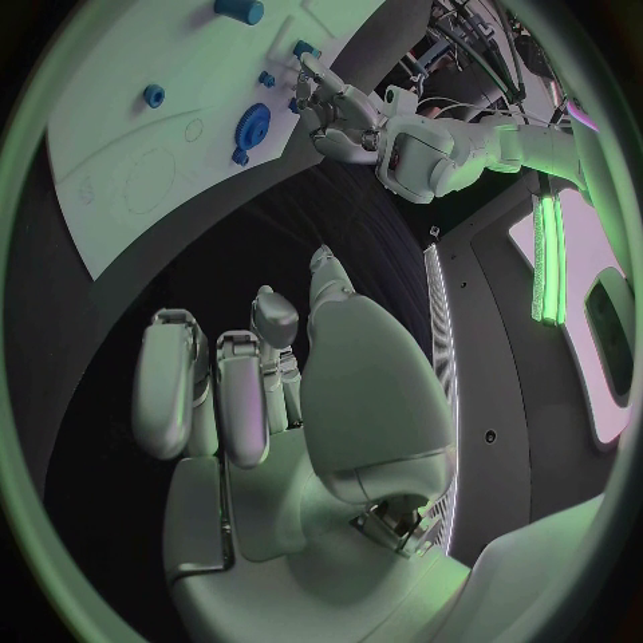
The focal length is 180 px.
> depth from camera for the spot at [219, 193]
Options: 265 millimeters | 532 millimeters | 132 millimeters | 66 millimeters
265 millimeters
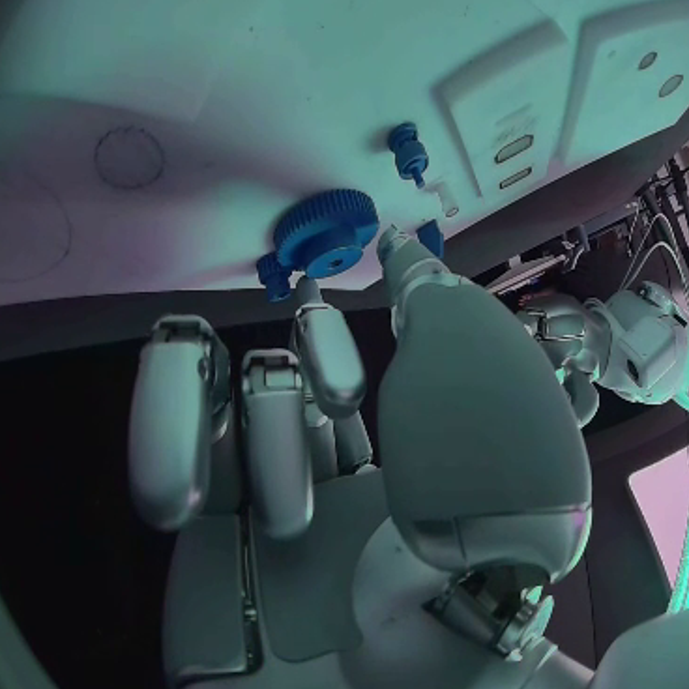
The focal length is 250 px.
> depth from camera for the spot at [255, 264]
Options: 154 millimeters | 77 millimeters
154 millimeters
